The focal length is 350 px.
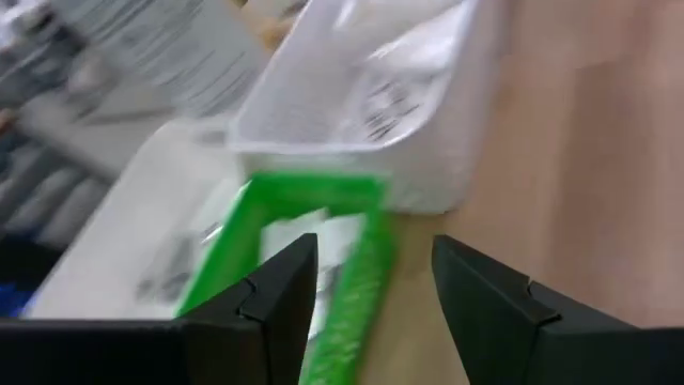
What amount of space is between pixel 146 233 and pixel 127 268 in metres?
0.035

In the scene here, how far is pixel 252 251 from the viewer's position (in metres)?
0.250

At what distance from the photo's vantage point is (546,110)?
0.222 m

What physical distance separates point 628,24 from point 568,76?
0.050 m

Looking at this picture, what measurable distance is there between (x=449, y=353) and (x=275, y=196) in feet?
0.503

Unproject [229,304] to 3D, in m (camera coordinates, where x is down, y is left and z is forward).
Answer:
(0.020, 0.021, 0.064)

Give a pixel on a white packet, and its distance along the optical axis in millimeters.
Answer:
[338, 236], 227 millimeters

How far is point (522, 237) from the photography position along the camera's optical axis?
19.0cm

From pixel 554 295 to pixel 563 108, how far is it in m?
0.193

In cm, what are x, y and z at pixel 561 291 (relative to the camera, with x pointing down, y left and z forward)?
(4.7, -10.6, 16.8)

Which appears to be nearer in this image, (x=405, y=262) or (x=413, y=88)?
(x=405, y=262)

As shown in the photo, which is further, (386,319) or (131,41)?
(131,41)

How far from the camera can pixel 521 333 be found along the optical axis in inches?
2.46

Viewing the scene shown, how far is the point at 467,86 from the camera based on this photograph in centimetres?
18.1

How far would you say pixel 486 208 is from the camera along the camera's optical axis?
0.689ft

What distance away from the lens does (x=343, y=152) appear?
0.172m

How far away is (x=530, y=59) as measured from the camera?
0.250 metres
